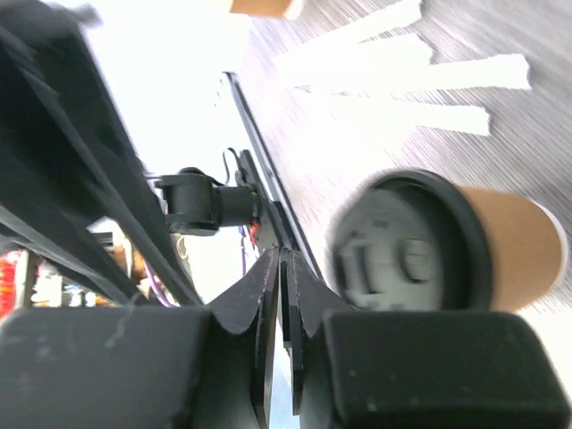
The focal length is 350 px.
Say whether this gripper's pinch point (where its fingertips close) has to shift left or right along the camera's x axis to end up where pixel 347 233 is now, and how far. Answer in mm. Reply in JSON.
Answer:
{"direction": "right", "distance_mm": 34}

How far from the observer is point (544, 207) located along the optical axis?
7.41 inches

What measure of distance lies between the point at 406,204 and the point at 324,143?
24.6 cm

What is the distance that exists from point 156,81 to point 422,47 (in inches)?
22.08

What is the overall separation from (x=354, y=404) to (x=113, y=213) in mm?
132

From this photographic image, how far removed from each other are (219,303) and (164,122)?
29.29 inches

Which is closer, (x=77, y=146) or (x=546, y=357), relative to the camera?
(x=546, y=357)

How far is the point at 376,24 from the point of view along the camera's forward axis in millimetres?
298

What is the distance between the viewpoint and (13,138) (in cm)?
11.5

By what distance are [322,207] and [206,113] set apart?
0.488 meters

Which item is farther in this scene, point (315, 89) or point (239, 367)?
point (315, 89)

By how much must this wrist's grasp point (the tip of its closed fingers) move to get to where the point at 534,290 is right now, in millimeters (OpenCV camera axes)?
(121, 18, 17)

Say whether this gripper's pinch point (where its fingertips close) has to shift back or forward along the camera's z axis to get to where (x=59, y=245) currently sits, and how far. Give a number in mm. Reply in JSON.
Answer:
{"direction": "back", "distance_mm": 24}

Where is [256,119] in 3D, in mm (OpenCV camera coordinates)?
(-48, -149, 550)

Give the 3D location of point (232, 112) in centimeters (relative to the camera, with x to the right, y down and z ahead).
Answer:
(-10.1, -18.9, 64.8)

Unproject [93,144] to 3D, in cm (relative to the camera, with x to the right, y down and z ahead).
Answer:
(-7.0, -2.5, 12.5)

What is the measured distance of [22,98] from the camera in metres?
0.115

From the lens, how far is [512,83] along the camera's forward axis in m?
0.200

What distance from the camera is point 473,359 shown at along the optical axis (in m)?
0.032

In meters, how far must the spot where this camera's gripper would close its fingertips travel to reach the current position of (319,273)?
0.266

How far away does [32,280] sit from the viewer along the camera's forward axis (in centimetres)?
340.7

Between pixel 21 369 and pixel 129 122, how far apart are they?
782 mm

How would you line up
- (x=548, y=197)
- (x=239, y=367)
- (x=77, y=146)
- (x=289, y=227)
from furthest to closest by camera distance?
(x=289, y=227) > (x=548, y=197) > (x=77, y=146) > (x=239, y=367)

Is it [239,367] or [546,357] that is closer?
[546,357]

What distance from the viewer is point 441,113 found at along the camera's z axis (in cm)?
24.3

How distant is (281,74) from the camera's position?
1.514 ft

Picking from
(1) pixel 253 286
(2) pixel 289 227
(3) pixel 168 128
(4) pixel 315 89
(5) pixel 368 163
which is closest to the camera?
(1) pixel 253 286
